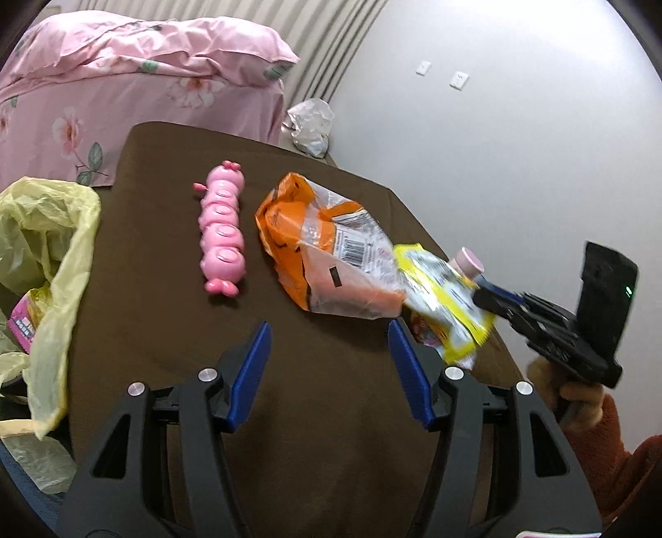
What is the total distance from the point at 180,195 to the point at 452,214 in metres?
0.931

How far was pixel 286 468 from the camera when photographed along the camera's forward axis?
10.7 cm

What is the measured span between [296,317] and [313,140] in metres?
1.788

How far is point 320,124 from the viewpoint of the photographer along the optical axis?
1.670m

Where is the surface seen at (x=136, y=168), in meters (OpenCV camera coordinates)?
(-0.202, -0.101, 0.197)

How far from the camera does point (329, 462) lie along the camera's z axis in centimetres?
12.0

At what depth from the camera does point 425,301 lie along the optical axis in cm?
19.2

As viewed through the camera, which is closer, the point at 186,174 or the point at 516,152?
the point at 186,174

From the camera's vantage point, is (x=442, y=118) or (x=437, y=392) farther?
(x=442, y=118)

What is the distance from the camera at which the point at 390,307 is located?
0.604 feet

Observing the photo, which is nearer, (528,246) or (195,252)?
(195,252)

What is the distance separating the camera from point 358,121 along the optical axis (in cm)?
151.0

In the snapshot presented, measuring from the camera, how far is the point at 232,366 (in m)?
0.079

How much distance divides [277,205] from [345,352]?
0.136 meters

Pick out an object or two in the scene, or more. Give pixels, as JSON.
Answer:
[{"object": "bag", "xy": [45, 232]}]

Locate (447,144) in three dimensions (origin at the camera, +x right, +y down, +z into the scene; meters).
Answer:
(0.503, -0.501, 0.899)

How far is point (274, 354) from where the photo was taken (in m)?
0.158

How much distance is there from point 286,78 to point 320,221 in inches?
85.46
